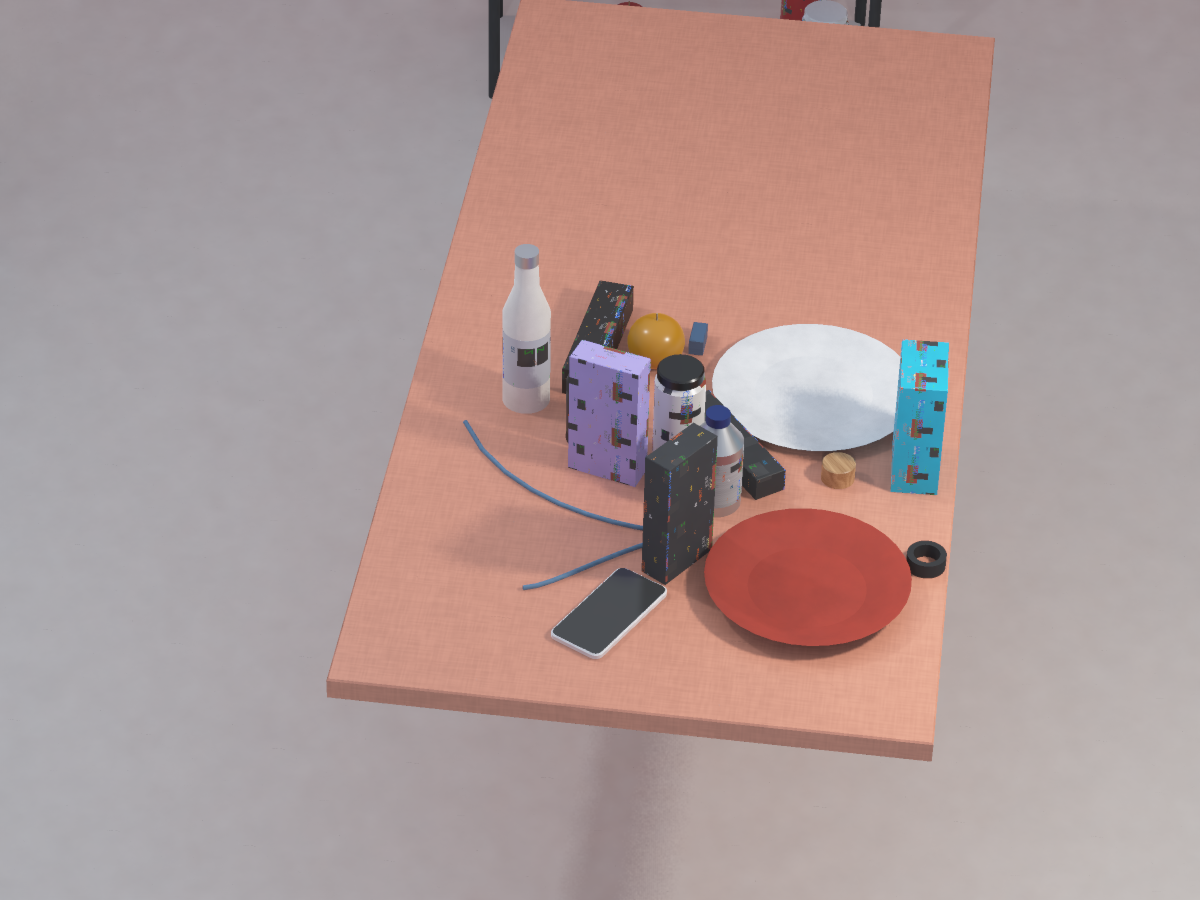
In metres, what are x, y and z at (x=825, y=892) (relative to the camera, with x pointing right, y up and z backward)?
(0.302, -0.593, -4.679)

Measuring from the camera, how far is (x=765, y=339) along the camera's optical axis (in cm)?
449.6

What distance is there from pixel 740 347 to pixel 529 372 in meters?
0.301

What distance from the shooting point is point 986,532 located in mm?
5256

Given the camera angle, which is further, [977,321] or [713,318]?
[977,321]

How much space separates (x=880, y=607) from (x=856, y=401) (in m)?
0.398

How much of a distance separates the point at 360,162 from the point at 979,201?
5.037 feet

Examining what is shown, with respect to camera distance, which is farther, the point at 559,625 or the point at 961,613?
the point at 961,613

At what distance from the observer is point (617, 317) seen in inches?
176.37

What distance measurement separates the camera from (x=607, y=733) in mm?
4907

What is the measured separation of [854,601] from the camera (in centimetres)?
412.2

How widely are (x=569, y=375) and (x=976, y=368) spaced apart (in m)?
1.492

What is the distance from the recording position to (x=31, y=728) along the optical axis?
4.894 meters

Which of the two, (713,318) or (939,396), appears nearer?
(939,396)

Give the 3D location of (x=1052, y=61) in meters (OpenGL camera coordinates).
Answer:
(0.811, 0.696, -6.258)

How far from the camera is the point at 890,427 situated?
4.360 metres

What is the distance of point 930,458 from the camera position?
4244 millimetres
